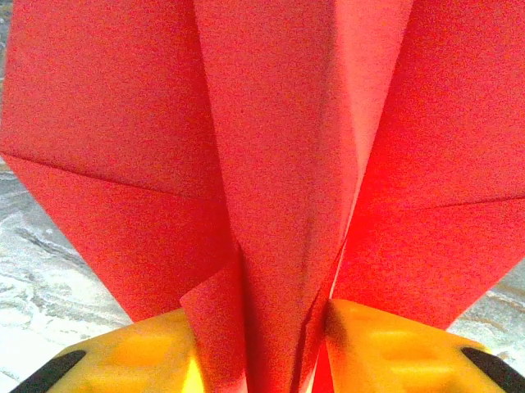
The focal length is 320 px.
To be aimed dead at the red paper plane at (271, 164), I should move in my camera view up.
